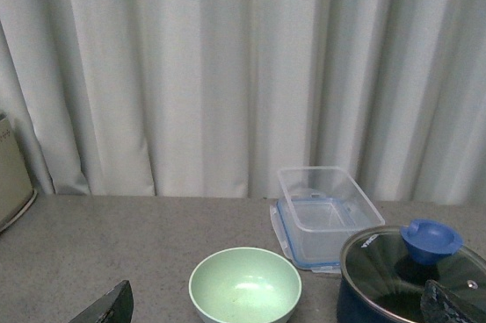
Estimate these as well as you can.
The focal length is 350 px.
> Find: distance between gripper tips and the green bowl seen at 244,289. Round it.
Around 15 in, I'd say.
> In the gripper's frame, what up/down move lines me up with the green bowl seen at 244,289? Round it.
It's 10 in down in the gripper's frame.
